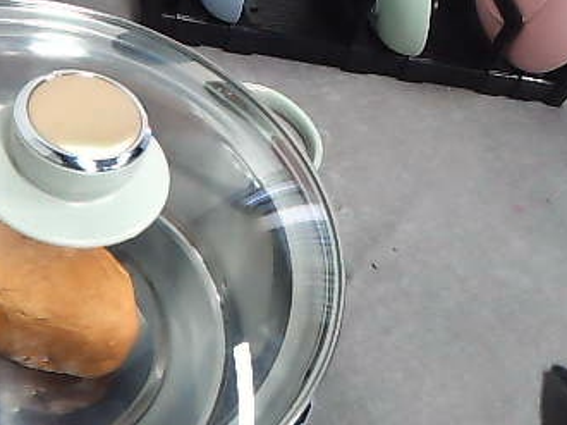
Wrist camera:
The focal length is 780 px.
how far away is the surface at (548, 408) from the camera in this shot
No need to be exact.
12 cm
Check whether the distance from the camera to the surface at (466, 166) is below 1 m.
yes
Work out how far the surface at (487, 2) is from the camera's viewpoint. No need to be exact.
70 cm
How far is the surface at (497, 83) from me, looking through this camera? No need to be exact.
71 cm
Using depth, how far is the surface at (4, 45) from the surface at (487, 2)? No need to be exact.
48 cm
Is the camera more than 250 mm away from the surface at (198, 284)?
yes
